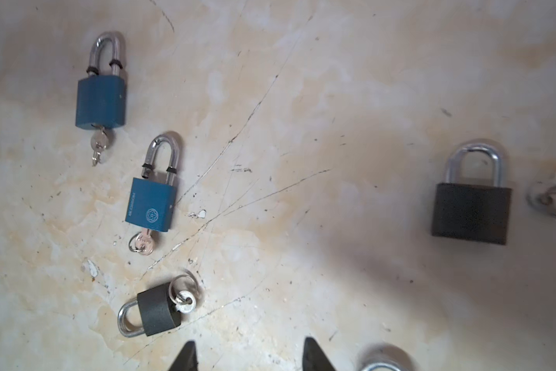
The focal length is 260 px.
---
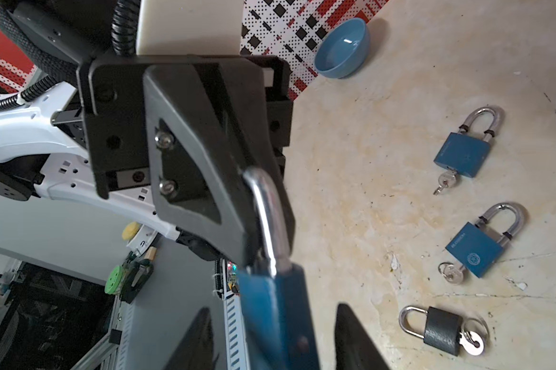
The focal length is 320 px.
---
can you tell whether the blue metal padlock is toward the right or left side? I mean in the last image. right
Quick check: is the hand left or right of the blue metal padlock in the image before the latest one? right
